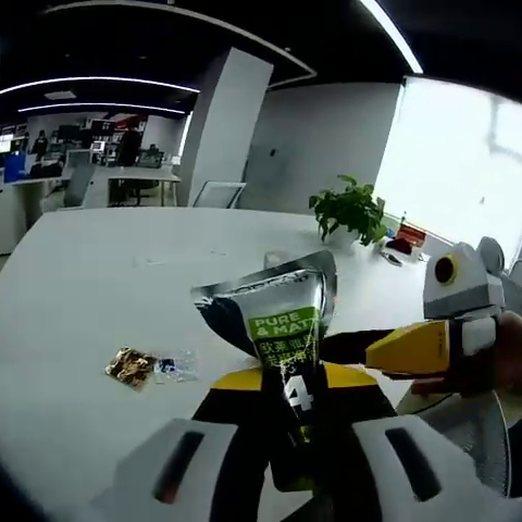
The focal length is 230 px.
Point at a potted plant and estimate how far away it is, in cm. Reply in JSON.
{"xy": [348, 214], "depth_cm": 98.7}
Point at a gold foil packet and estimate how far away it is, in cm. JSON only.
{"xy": [131, 367], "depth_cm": 23.9}
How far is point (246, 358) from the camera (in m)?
0.340
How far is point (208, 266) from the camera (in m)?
0.581
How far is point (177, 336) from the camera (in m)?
0.332
